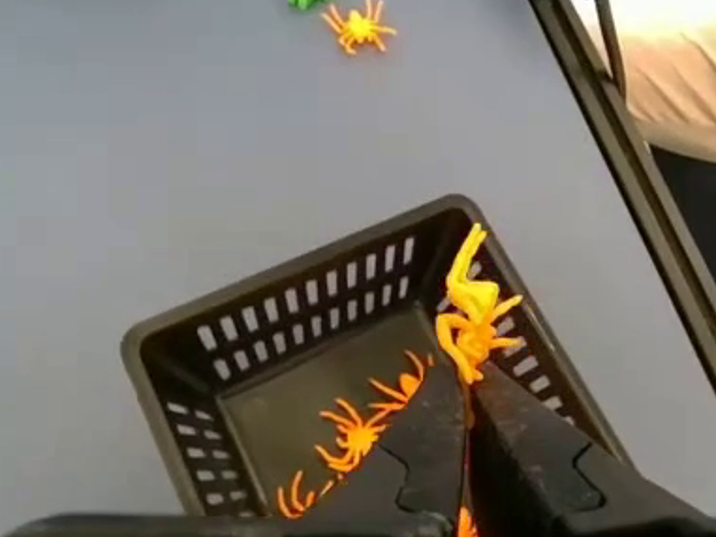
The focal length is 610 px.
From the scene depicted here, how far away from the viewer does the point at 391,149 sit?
25.8 centimetres

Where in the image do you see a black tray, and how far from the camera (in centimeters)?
(209, 352), 18.4 centimeters

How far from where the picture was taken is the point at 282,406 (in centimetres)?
20.7

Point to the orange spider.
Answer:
(463, 329)

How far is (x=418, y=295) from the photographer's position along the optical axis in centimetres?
22.1

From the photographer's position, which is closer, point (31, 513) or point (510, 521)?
point (510, 521)

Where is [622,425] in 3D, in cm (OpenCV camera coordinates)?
(9.9, 5.8, 22.0)

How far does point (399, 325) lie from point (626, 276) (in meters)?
0.099

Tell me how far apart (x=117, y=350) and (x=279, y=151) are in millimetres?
100

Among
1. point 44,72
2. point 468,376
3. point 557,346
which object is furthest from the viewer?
point 44,72

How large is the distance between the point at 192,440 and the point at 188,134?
13.5 cm

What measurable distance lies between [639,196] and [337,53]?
0.481 feet

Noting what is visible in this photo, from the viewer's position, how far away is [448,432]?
7.6 centimetres

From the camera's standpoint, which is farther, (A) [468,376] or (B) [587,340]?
(B) [587,340]

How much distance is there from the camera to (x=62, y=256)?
0.748 ft

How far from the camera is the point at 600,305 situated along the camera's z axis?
23.8 cm

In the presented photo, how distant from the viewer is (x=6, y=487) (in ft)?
0.643

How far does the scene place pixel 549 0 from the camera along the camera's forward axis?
0.975ft

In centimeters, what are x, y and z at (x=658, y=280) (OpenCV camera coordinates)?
(12.4, 0.5, 24.4)
